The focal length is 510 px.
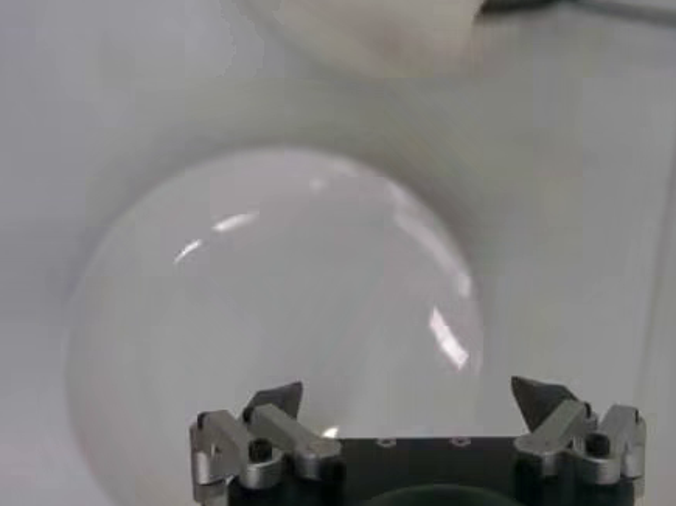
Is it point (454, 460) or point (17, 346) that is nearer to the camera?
point (454, 460)

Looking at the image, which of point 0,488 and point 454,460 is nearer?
point 454,460

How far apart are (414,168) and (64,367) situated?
297 mm

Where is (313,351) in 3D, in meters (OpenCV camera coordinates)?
(-0.019, 0.078, 0.408)

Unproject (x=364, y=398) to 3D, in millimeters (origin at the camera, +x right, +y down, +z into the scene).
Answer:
(22, 119, 415)

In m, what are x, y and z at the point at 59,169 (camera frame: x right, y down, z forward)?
(-0.193, -0.058, 0.379)

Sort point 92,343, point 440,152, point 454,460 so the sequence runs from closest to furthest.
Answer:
point 454,460
point 92,343
point 440,152

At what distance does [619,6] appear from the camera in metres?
0.466

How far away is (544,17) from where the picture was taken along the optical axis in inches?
17.74

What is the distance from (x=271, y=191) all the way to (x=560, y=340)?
0.956ft

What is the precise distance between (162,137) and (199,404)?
200 millimetres

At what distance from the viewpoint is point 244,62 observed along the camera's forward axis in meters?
0.403

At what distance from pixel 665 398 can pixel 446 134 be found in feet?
1.056

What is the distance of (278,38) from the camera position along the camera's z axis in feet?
1.338

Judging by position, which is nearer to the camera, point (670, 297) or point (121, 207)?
point (121, 207)

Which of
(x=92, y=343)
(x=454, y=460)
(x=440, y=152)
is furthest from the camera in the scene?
(x=440, y=152)

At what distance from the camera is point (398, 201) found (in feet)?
1.317

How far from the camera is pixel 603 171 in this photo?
0.461 metres

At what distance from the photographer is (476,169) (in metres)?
0.438

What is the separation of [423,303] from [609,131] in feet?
0.807

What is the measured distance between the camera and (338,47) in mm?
414

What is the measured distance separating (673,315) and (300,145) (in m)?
0.380

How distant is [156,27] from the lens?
391mm
